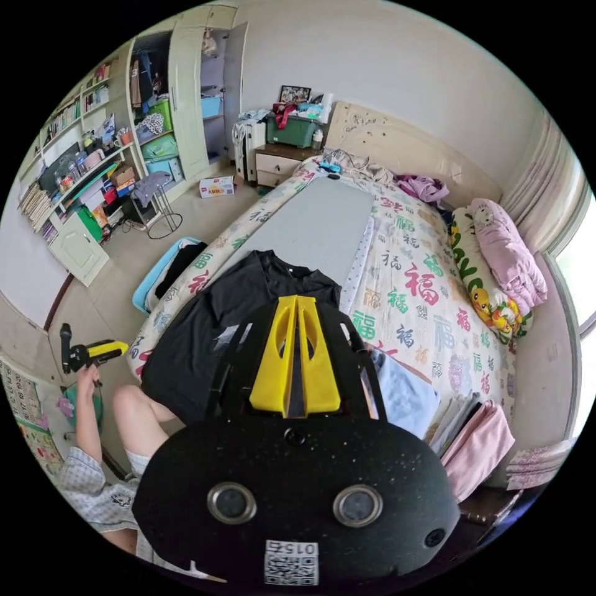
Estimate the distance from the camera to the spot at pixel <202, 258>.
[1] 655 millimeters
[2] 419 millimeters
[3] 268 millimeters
[1] 655 millimeters
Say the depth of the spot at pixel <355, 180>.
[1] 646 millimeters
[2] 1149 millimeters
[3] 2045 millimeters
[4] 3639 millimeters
[2] 1149 millimeters
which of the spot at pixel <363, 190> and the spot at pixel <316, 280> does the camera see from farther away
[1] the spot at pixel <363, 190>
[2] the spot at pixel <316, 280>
[1] the spot at pixel <363, 190>
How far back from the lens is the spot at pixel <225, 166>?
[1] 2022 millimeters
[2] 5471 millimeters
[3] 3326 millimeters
[1] 2022 millimeters
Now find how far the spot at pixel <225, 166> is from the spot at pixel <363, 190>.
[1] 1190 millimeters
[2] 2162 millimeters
[2] 2162 millimeters
